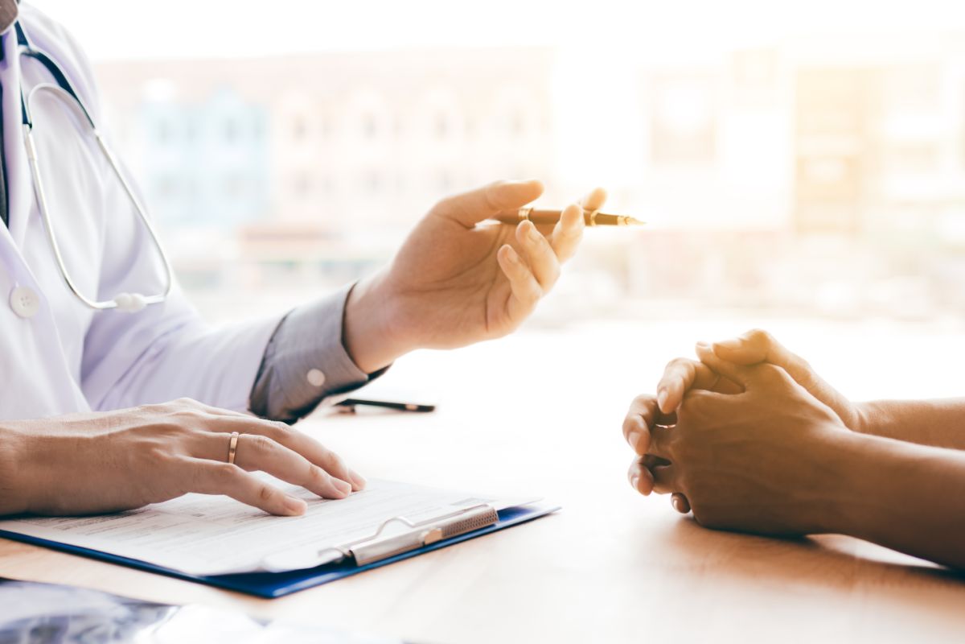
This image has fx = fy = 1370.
[request] How far does the shirt cuff lie from the point of view of this shot?
[reply] The camera is 40.4 inches from the shirt cuff.
[request] the stethoscope or the metal clipboard clip nearer to camera
[reply] The metal clipboard clip is closer to the camera.
[request] How far is the gold pen at 555,218 from where the picture was taken?
[reply] Estimated at 37.8 inches.
[request] Which has the lower depth value, the point at 414,289 or the point at 135,485?
[reply] Pretty sure it's the point at 135,485.
[request] Estimate depth: the point at 450,262.
[reply] Roughly 39.6 inches.
[request] Along the viewing direction, how far away is the point at 432,266?
[reply] 39.6 inches or so.
[request] Quick check: how far is the gold pen at 555,218 from the shirt cuff at 307,362?
[reply] Looks like 8.6 inches.
